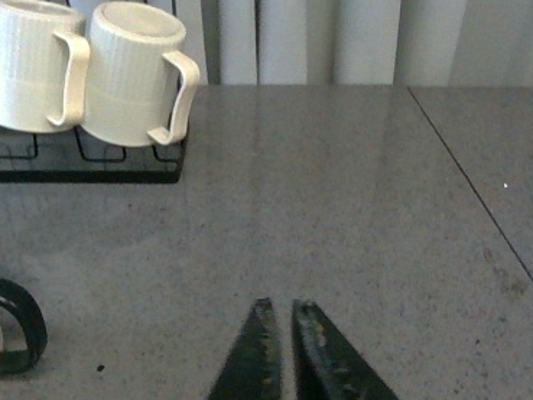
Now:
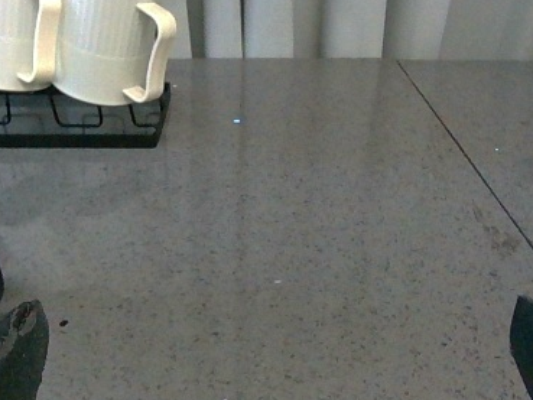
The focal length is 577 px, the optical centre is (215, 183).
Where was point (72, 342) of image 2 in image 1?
[110, 388]
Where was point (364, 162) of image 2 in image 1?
[378, 199]
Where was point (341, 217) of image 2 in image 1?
[357, 258]
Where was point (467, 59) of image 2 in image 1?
[476, 84]
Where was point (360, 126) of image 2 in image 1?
[373, 159]
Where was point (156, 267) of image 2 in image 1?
[184, 311]
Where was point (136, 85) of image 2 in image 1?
[160, 127]
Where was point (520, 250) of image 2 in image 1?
[528, 294]
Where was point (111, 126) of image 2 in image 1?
[134, 160]
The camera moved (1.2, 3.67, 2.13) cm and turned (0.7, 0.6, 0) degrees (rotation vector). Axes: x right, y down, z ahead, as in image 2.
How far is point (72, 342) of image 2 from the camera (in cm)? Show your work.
In image 1: (110, 388)
Lens distortion: small
With the camera's turn undone = (110, 388) rotated by (-0.7, -0.6, 0) degrees = (103, 396)
Shift in y = 396 − 342 = 54 px
Pixels from centre = 396 − 183 = 213 px
Depth = (focal length × move down − pixels from centre × move ahead) ÷ shift = (577 × 3.67 − 213 × 2.13) ÷ 54 = (2117.59 − 453.69) ÷ 54 = 1663.9 ÷ 54 = 30.8 cm
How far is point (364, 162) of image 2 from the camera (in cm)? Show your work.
In image 1: (378, 199)
Lens distortion: small
With the camera's turn undone = (378, 199) rotated by (-0.7, -0.6, 0) degrees = (372, 206)
Shift in y = 206 − 162 = 44 px
Pixels from centre = 206 − 183 = 23 px
Depth = (focal length × move down − pixels from centre × move ahead) ÷ shift = (577 × 3.67 − 23 × 2.13) ÷ 44 = (2117.59 − 48.99) ÷ 44 = 2068.6 ÷ 44 = 47.0 cm
